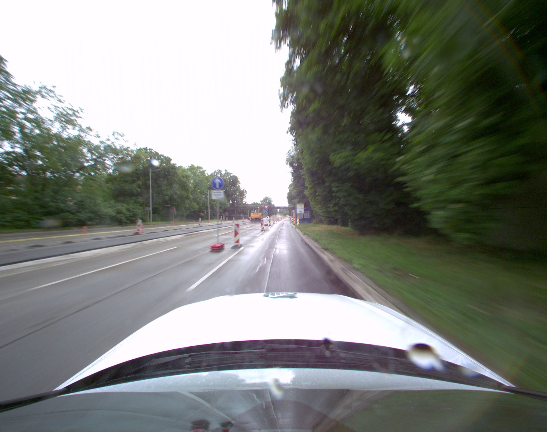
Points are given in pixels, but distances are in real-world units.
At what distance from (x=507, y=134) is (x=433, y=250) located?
413 cm

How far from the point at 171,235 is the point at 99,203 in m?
16.9

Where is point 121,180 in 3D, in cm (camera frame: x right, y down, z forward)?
(-2648, -574, 3470)

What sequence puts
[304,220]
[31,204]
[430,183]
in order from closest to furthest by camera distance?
1. [430,183]
2. [31,204]
3. [304,220]

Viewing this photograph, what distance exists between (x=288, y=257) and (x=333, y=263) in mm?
2051

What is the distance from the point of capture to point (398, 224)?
35.7 ft

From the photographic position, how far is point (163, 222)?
4081 centimetres

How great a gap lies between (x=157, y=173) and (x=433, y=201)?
47560 mm

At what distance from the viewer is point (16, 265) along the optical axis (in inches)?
274

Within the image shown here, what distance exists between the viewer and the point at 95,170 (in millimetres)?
33533

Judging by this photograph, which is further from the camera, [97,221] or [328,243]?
[97,221]

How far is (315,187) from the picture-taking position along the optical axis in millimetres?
11410

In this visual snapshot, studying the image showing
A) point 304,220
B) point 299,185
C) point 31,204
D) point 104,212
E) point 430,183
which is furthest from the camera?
point 299,185

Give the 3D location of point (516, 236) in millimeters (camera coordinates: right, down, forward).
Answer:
(7883, 723, 6747)

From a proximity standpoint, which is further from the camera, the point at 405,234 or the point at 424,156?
the point at 405,234

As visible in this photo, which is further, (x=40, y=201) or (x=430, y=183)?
(x=40, y=201)

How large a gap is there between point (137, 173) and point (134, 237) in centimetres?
2821

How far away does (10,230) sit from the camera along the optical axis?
18773 mm

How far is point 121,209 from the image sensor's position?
1202 inches

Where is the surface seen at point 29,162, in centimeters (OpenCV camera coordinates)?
(-2949, -618, 2432)

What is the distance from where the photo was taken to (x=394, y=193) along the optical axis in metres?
9.11

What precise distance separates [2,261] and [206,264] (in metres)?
7.38

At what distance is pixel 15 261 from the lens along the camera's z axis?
7310 mm
